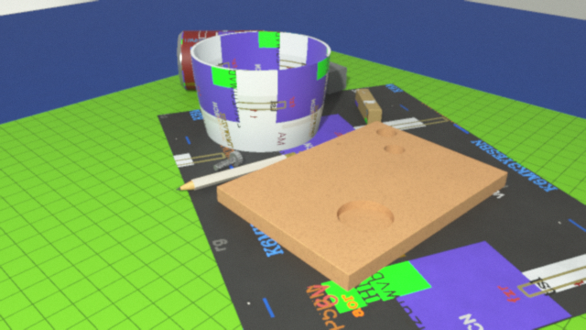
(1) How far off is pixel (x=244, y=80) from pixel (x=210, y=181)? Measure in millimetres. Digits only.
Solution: 99
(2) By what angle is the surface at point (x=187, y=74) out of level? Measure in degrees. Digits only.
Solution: 80
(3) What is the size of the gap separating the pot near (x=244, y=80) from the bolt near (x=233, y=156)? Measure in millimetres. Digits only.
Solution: 23
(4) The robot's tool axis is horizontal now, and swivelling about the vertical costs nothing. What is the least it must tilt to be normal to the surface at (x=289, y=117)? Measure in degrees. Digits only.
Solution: 8
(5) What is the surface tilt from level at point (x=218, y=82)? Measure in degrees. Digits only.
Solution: 86
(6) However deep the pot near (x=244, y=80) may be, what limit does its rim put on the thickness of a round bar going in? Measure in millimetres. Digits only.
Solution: 138
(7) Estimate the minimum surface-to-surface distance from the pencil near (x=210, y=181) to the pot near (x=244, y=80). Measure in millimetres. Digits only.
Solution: 20
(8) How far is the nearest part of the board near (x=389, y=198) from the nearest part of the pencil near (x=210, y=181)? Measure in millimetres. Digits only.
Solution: 5
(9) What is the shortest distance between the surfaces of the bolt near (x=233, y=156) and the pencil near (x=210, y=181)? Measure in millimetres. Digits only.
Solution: 7
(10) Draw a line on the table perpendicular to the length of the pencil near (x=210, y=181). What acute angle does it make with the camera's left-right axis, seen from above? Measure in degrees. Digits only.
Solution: 58
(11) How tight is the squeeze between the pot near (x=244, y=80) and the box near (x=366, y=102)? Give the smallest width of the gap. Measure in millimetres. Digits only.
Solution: 52
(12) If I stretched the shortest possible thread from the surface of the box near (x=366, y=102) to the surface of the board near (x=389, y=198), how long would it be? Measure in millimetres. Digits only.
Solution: 19
